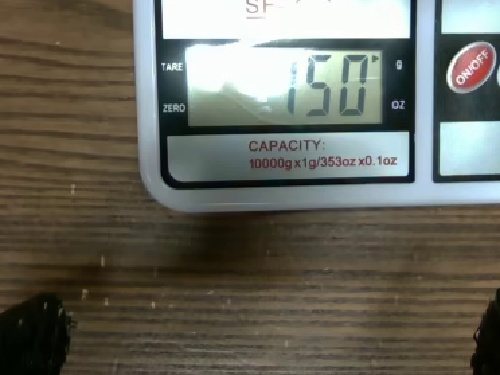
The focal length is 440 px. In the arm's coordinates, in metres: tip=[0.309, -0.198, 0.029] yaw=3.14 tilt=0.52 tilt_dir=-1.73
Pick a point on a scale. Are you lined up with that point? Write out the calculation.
Scale: at (389, 65)
Spot straight below the gripper: (267, 285)
Offset right in the image ≈ 0.030 m
Offset up in the image ≈ 0.062 m
Image right, in the arm's axes = (cos(yaw), sin(yaw)) = (cos(3.14), sin(3.14)) = (-1.000, 0.002)
Image up, in the arm's axes = (-sin(yaw), cos(yaw)) = (-0.002, -1.000)
Move = offset right × image right + offset up × image up = 0.030 × (-1.000, 0.002) + 0.062 × (-0.002, -1.000) = (-0.030, -0.062) m
New position = tip + move = (0.309, -0.198) + (-0.030, -0.062) = (0.279, -0.260) m
Length of the move = √((-0.030)² + (-0.062)²) = 0.069 m
Lined up (within 0.02 m)? 0.069 ≥ 0.02, so no
